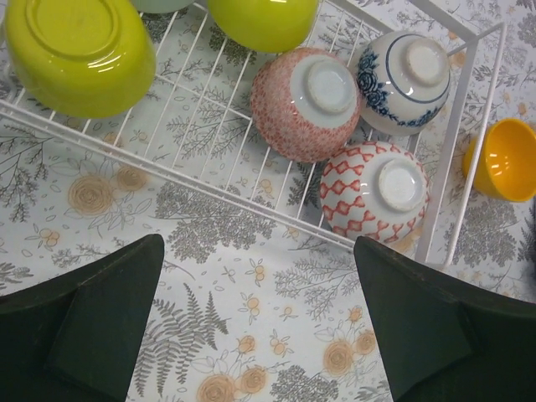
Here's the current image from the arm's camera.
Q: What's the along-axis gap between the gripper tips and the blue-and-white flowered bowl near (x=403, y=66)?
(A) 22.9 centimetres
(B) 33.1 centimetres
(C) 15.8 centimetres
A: A
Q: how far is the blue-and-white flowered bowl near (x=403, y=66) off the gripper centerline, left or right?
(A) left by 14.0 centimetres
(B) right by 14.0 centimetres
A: B
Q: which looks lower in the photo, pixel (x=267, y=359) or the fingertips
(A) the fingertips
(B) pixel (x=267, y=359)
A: B
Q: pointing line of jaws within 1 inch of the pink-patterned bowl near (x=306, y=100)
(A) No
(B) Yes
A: A
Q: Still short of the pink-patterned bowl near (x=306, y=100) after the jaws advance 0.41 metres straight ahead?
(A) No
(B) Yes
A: A
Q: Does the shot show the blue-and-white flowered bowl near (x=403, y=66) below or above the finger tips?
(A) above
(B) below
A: A
